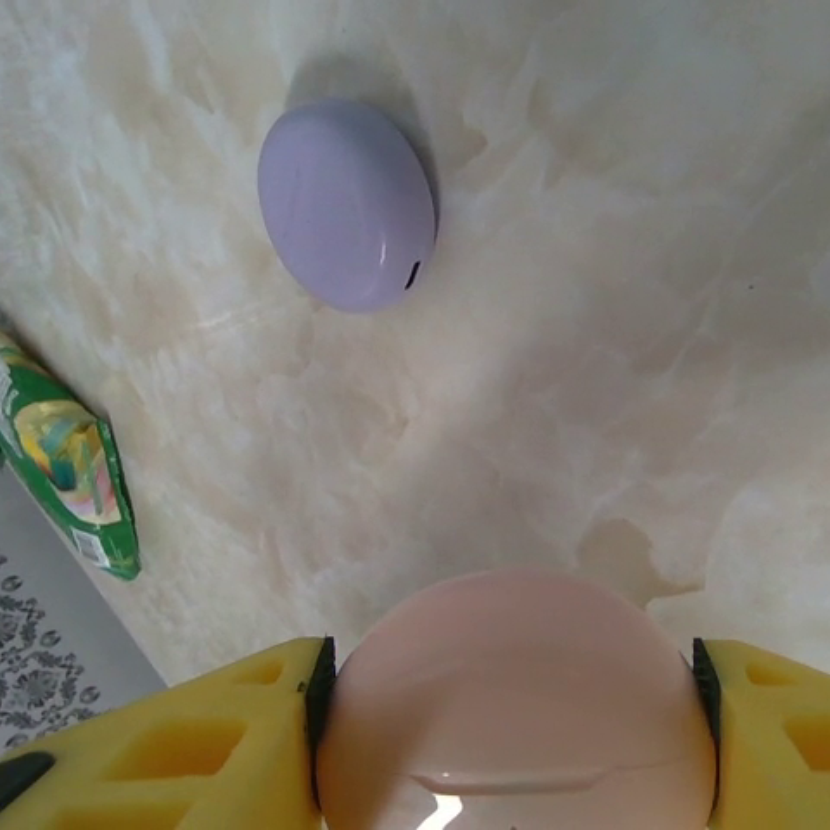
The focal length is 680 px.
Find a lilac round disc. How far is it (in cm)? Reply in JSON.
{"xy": [344, 194], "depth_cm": 14.7}
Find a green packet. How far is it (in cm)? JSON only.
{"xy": [59, 448], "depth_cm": 35.9}
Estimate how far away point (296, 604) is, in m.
0.312
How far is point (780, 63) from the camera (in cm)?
10.4
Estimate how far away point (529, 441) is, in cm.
17.3
